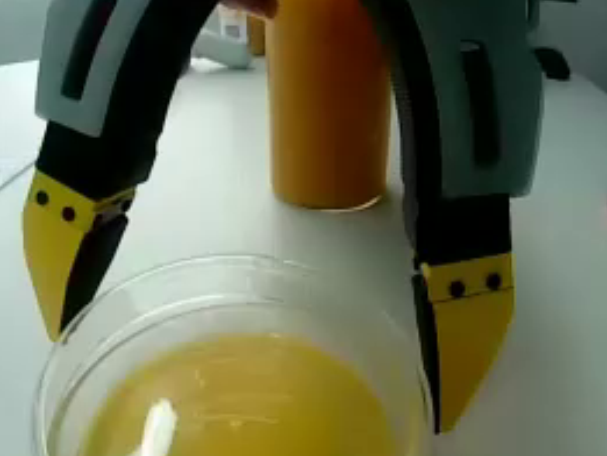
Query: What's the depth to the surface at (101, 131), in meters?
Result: about 0.112 meters
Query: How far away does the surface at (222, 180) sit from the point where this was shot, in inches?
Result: about 11.8 inches
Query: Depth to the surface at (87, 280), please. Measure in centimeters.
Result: about 13.9 centimeters
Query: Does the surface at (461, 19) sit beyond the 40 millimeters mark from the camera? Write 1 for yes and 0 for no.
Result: 1
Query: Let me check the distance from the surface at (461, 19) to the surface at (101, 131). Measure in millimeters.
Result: about 86 millimeters
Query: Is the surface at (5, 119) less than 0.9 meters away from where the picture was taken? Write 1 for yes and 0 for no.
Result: 1
